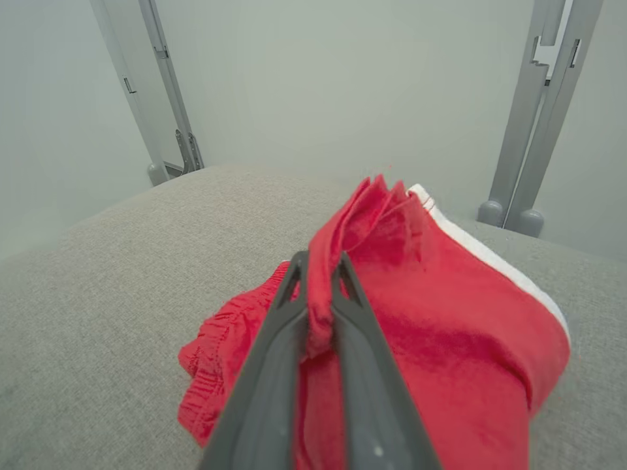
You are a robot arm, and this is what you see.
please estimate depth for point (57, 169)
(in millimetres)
698 millimetres.
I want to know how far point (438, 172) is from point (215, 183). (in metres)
0.425 metres.
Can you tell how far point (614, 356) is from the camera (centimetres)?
19.0 centimetres.
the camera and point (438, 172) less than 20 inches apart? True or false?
False.
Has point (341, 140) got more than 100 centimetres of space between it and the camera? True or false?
False.
